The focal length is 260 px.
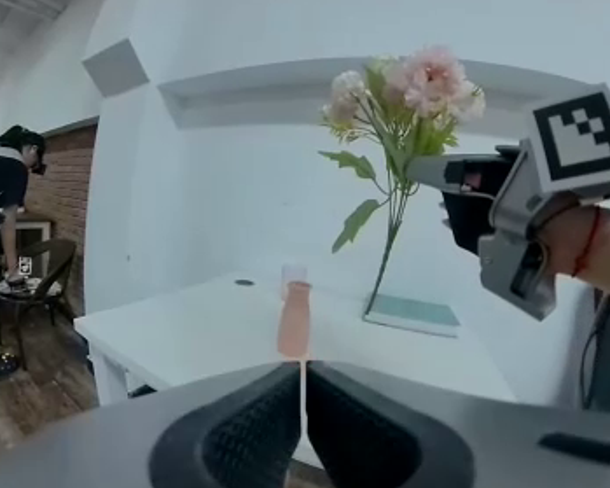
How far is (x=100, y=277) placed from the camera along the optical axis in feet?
3.46

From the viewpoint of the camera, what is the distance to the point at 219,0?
781 mm

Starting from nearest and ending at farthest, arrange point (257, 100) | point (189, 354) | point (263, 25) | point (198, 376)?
point (198, 376)
point (189, 354)
point (263, 25)
point (257, 100)

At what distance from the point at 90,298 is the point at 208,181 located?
894mm

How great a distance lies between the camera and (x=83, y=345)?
1.40 m

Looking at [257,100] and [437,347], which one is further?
[257,100]

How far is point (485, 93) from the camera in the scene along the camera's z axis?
2.160 ft

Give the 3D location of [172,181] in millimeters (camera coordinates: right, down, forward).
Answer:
(-595, -278, 1081)

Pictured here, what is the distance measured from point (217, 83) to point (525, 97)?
3.542 ft

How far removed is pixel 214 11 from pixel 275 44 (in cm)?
38.8

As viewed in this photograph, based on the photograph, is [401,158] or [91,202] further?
[91,202]

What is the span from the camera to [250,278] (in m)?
0.93

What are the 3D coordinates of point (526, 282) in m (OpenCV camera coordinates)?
(0.168, 0.031, 0.166)

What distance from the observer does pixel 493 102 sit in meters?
0.65

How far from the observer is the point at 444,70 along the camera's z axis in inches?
7.93

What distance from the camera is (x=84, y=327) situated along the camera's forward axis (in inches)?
16.02

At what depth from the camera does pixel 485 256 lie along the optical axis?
0.625 ft

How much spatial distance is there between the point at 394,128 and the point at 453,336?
0.58 metres

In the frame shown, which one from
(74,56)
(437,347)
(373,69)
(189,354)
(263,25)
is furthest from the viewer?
(74,56)

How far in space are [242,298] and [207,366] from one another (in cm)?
34.8

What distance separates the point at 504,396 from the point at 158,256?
4.108 ft

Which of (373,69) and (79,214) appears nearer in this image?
(373,69)

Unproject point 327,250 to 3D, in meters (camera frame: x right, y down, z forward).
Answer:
(0.077, 0.024, 0.883)
